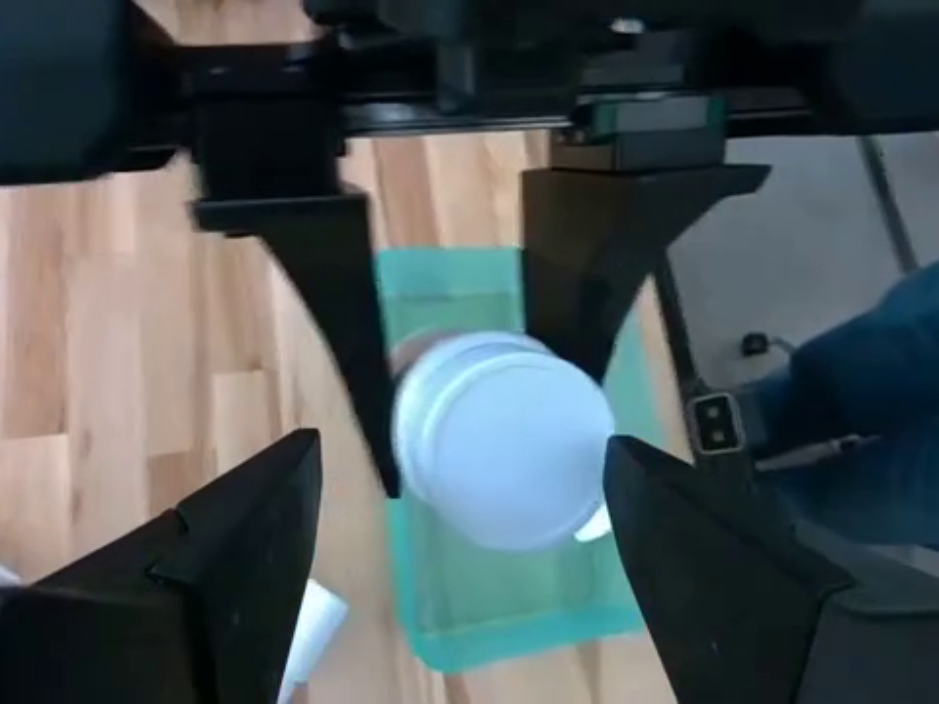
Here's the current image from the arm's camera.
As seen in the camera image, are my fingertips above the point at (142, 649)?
Yes.
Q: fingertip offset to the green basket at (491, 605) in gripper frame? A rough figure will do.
Right: 42 millimetres, down: 252 millimetres and forward: 253 millimetres.
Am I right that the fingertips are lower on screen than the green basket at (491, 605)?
No.
